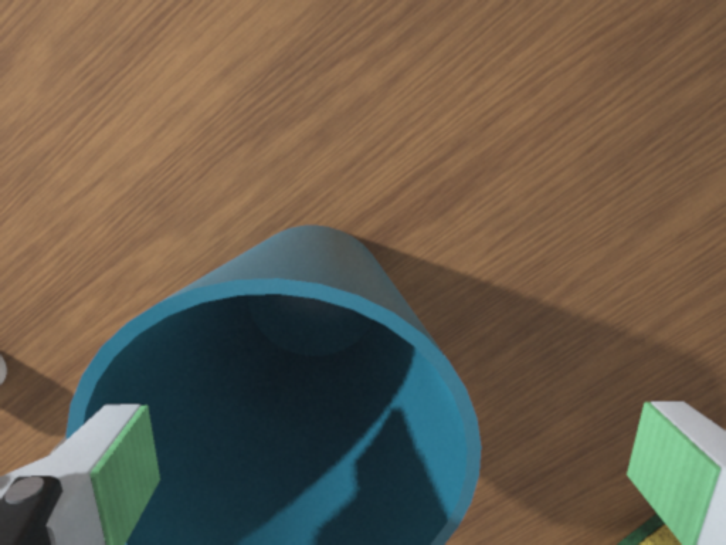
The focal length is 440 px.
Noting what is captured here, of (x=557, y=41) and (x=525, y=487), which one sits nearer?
(x=557, y=41)

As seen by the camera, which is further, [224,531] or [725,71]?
[725,71]

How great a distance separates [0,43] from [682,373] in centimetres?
31.1

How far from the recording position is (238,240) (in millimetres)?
181

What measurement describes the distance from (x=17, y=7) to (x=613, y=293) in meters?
0.253

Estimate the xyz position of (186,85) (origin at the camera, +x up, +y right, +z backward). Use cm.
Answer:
(6.8, -6.5, -16.2)

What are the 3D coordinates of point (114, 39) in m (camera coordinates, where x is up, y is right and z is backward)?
(0.083, -0.088, -0.156)

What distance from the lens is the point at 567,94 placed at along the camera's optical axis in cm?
16.7

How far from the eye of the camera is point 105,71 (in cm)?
16.0

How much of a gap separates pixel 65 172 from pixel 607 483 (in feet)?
0.947

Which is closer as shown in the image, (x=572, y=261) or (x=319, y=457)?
(x=319, y=457)

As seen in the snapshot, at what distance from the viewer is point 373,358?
17.4 centimetres

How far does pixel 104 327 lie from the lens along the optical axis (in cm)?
19.2

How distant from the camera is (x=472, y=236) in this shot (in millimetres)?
184

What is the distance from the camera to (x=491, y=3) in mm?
156

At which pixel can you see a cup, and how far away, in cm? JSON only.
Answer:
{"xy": [292, 405], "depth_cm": 16.7}

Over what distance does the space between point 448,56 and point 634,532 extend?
0.849ft

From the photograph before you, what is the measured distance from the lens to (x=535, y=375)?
0.677 ft
